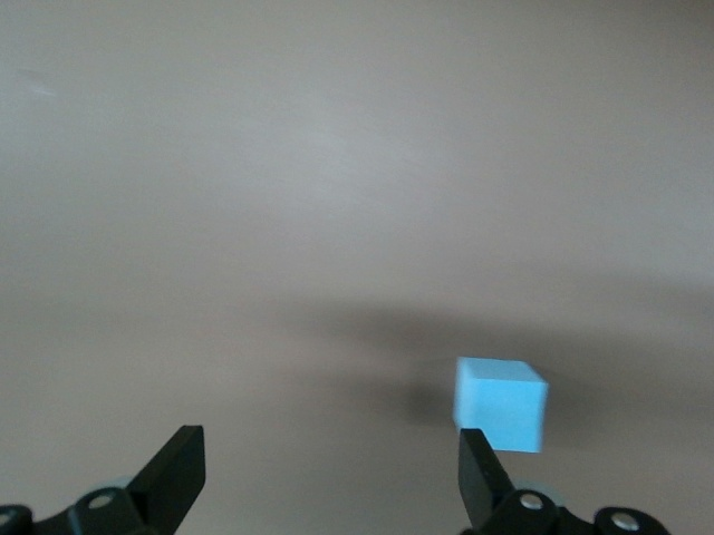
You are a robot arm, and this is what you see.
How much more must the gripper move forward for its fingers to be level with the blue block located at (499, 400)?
about 17.3 centimeters
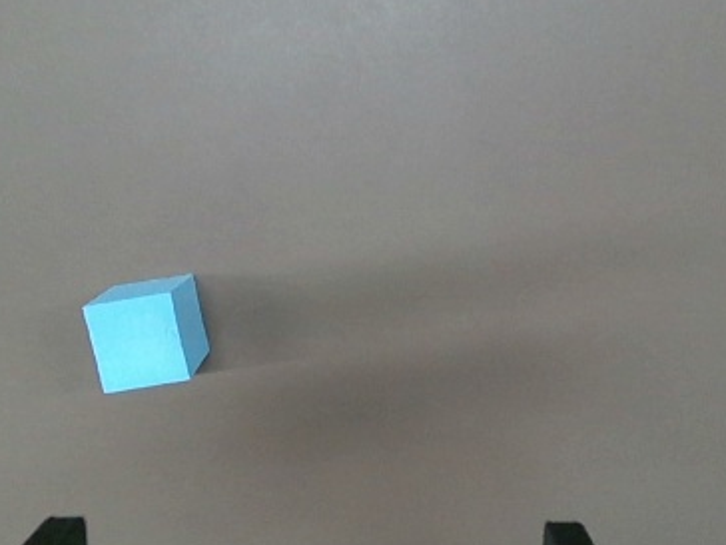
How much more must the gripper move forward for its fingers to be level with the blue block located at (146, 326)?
about 33.4 centimeters
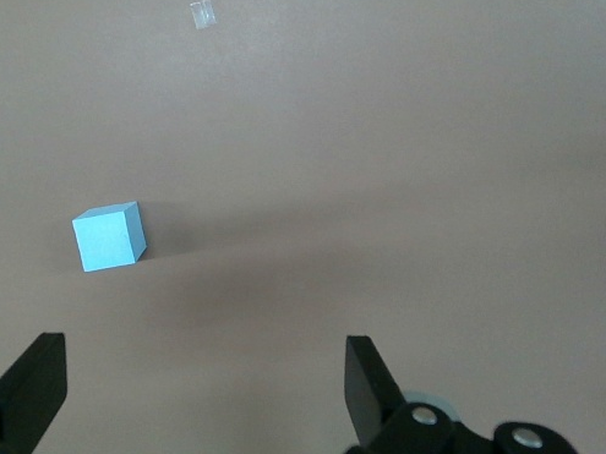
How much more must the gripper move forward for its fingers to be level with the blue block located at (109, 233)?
about 35.4 centimeters
